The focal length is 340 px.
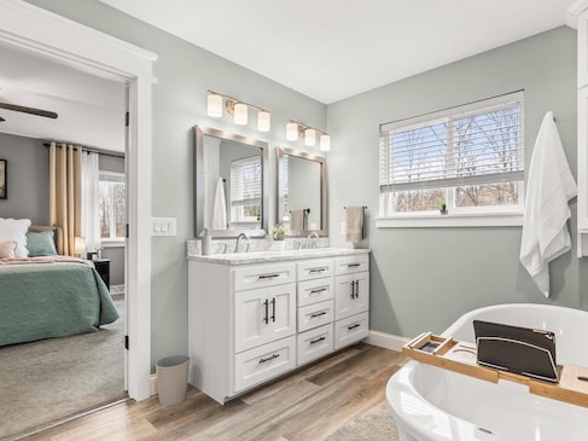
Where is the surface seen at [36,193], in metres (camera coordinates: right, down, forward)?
(-3.94, -0.40, 5.77)

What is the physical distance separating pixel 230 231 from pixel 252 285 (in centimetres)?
68

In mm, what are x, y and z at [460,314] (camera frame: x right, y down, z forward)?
(1357, 766, 2623)

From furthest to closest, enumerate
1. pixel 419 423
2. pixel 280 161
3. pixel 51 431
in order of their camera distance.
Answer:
pixel 280 161 > pixel 51 431 > pixel 419 423

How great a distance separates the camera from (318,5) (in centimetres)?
217

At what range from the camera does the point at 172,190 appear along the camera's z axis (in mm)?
2546

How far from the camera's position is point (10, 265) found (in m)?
3.77

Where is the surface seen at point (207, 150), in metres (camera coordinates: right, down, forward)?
(-0.65, -0.53, 2.73)

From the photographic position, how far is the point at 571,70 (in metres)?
2.13

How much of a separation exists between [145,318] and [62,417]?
68 cm

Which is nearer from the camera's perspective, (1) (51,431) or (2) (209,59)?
(1) (51,431)

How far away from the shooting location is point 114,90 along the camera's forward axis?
12.6 ft

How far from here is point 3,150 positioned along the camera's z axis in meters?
5.55

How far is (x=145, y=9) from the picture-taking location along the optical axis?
7.60 ft

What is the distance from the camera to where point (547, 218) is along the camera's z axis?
81.2 inches

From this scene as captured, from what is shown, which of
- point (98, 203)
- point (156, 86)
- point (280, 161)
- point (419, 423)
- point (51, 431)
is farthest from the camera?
point (98, 203)

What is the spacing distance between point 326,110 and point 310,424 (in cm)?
300

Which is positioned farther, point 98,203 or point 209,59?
point 98,203

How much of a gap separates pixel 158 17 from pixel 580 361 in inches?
131

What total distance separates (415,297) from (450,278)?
0.37 metres

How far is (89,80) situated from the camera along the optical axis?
3.63 m

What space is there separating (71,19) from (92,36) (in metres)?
0.11

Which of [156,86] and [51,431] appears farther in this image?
[156,86]
